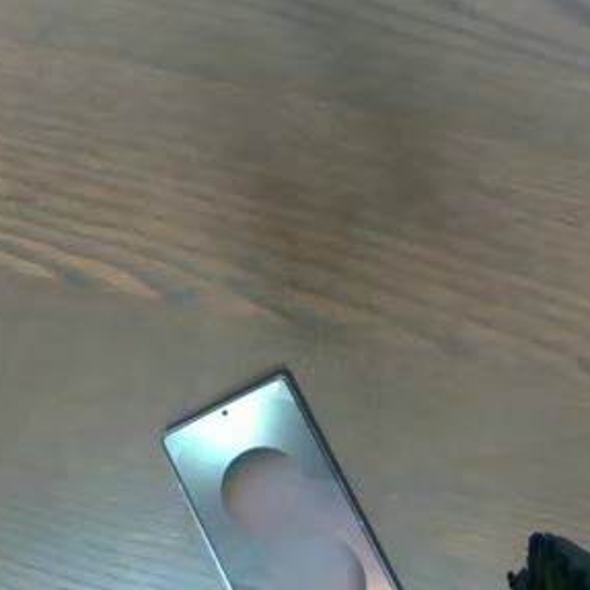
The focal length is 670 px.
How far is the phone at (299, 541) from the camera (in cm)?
35.3
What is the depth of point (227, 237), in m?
0.392
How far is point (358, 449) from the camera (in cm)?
36.9
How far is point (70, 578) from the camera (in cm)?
35.6
